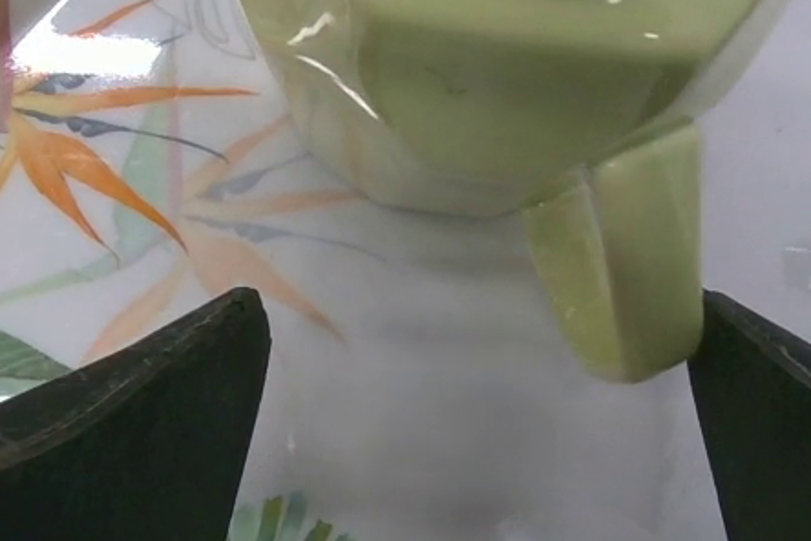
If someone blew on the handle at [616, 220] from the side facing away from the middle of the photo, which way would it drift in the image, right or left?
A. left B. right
A
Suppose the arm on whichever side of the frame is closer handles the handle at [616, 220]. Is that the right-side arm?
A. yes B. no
A
